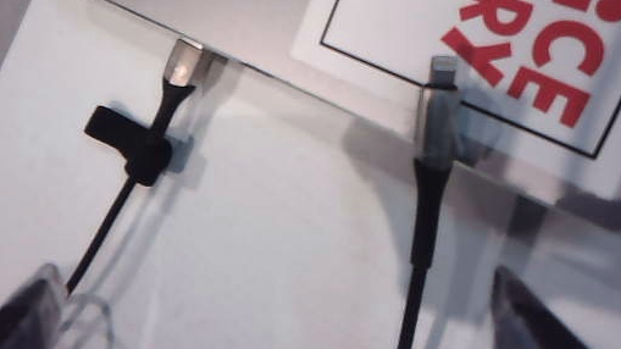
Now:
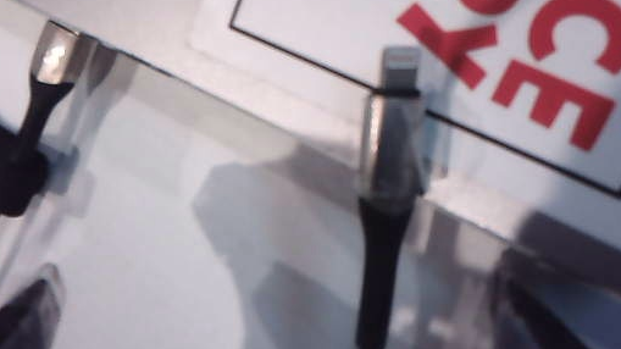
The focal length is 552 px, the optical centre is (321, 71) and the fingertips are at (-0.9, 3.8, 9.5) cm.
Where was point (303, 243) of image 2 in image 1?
[369, 206]
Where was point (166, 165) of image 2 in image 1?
[262, 149]
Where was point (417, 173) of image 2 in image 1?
[455, 142]
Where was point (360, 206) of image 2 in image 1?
[414, 166]
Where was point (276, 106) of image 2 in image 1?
[353, 99]
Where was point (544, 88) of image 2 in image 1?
[543, 86]
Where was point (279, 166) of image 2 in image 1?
[351, 148]
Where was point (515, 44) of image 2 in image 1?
[523, 56]
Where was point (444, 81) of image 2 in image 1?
[474, 81]
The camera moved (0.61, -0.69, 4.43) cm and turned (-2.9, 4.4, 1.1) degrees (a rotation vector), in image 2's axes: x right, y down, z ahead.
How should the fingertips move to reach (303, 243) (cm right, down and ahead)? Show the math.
Same point in image 1: (369, 206)
Lens distortion: small
Corrected for the turn = (369, 206) rotated by (2.9, -4.4, -1.1) degrees = (328, 176)
Parallax in y = 176 - 243 = -67 px
Pixels from centre = 176 - 71 = 105 px
Depth = (focal length × move down - pixels from centre × move ahead) / parallax = (552 × (-0.69) - 105 × 4.43) / (-67) = (-380.88 - 465.15) / (-67) = -846.03 / (-67) = 12.6 cm
Right of the camera = (x - centre x) × depth / focal length = (303 - 321) × 12.6 / 552 = -0.4 cm
Down from the camera = (y - centre y) × depth / focal length = (243 - 71) × 12.6 / 552 = 3.9 cm
Offset = (right, down, depth) - fingertips = (-0.4, 3.9, 12.6) - (-0.9, 3.8, 9.5) = (0.5, 0.1, 3.1) cm
Would closing now pinch that exact spot? no
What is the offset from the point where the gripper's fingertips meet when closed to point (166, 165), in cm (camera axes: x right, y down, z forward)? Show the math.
Same point in image 1: (262, 149)
Lens distortion: small
Corrected for the turn = (262, 149) rotated by (2.9, -4.4, -1.1) degrees = (220, 123)
Parallax in x = 220 - 166 = 54 px
Pixels from centre = 220 - 321 = -101 px
Depth = (focal length × move right - pixels from centre × move ahead) / parallax = (552 × 0.61 - (-101) × 4.43) / 54 = (336.72 - (-447.43)) / 54 = 784.15 / 54 = 14.5 cm
Right of the camera = (x - centre x) × depth / focal length = (166 - 321) × 14.5 / 552 = -4.1 cm
Down from the camera = (y - centre y) × depth / focal length = (165 - 71) × 14.5 / 552 = 2.5 cm
Offset = (right, down, depth) - fingertips = (-4.1, 2.5, 14.5) - (-0.9, 3.8, 9.5) = (-3.2, -1.3, 5.0) cm
Would closing now pinch that exact spot? no
